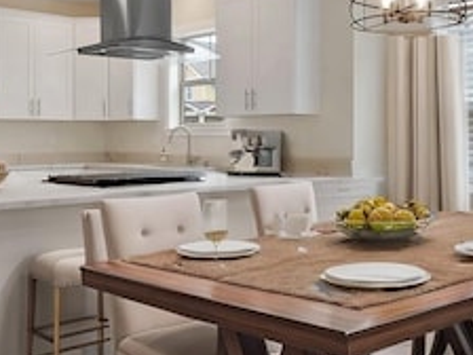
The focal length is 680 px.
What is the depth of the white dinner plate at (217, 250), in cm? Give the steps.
Opposite edges: (175, 249), (259, 249)
Real size ≈ 28.5 cm
Size in the image = 259 − 175 = 84 px
Depth = focal length × real size ÷ size in the image = 680 × 28.5 ÷ 84 = 230.7 cm
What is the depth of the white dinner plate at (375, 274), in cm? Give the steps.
Opposite edges: (320, 276), (431, 277)
Real size ≈ 30.6 cm
Size in the image = √((431 − 320)² + (277 − 276)²) = 111 px
Depth = focal length × real size ÷ size in the image = 680 × 30.6 ÷ 111 = 187.5 cm
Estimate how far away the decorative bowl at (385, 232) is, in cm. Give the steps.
Opposite edges: (338, 231), (422, 231)
Real size ≈ 30.9 cm
Size in the image = 422 − 338 = 84 px
Depth = focal length × real size ÷ size in the image = 680 × 30.9 ÷ 84 = 250.1 cm
